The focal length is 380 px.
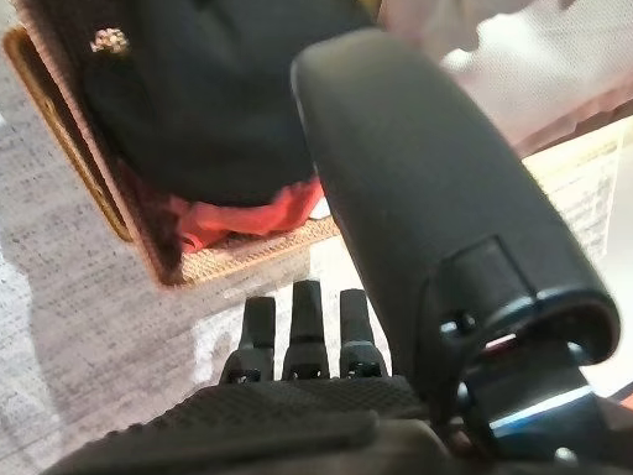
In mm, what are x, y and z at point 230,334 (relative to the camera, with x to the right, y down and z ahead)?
(-216, 246, 974)

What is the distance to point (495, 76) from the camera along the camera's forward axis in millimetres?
402

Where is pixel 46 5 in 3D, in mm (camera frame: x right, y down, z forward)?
(-283, -244, 419)

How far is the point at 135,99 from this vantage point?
46.8 cm

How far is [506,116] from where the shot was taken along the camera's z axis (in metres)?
0.429

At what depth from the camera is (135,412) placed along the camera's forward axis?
994 millimetres

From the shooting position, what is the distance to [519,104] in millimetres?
416

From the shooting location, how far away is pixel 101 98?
466 mm

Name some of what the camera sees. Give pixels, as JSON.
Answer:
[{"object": "black clothes", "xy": [216, 90]}, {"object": "red cloth", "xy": [242, 217]}]

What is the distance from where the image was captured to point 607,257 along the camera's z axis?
4.974 feet

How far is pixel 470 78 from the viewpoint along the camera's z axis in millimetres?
414
